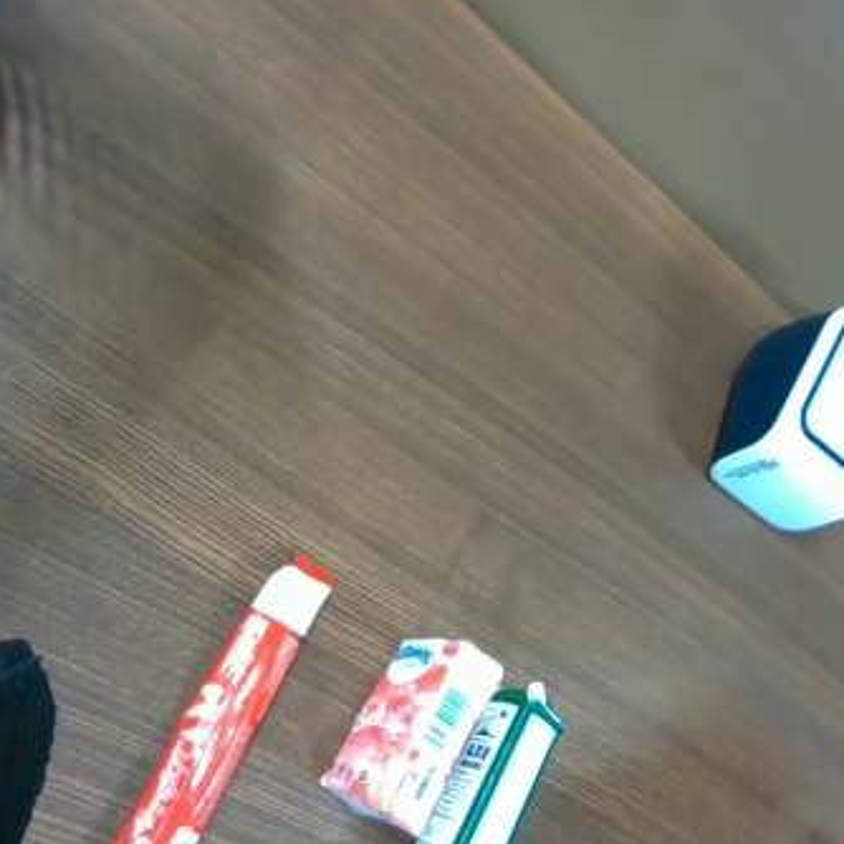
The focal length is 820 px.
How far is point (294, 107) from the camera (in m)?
0.432
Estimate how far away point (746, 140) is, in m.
0.525
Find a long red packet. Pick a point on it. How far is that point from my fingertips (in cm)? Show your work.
Where the fingertips would meet: pixel (453, 683), depth: about 9.5 cm
Long red packet: pixel (233, 698), depth: about 33.2 cm
Forward = object depth - fingertip depth = 33.2 - 9.5 = 23.7 cm
Right of the fingertips: about -9.2 cm
Down from the fingertips: about 9.0 cm
Straight-line distance = sqrt(forward^2 + right^2 + down^2) = sqrt(23.7^2 + (-9.2)^2 + 9.0^2) = 27.0 cm
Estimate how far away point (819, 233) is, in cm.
55.8
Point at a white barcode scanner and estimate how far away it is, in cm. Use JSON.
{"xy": [827, 380], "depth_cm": 49.3}
